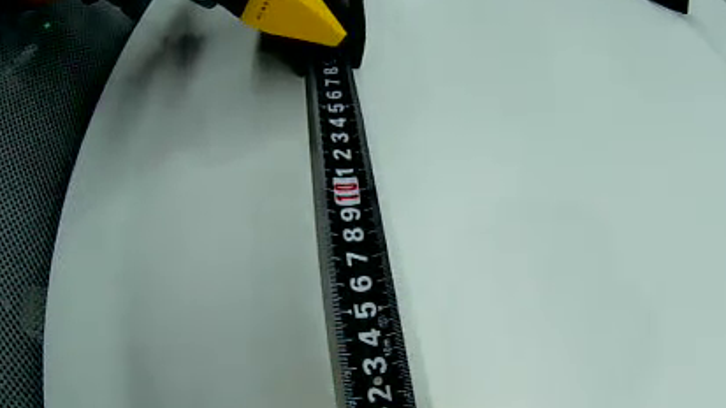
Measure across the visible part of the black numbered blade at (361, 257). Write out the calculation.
True size ≈ 2.2 cm
Opposite edges: (322, 265), (387, 253)
Apparent size = √((387 − 322)² + (265 − 253)²) = 66 px
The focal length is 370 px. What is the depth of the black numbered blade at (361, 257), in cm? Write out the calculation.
Depth = focal length × true size ÷ apparent size = 370 × 2.2 ÷ 66 = 12.3 cm
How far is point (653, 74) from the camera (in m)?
0.194
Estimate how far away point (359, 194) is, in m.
0.137
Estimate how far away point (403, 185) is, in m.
0.161
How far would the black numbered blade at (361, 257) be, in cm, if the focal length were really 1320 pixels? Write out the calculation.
Depth = focal length × true size ÷ apparent size = 1320 × 2.2 ÷ 66 = 44.0 cm
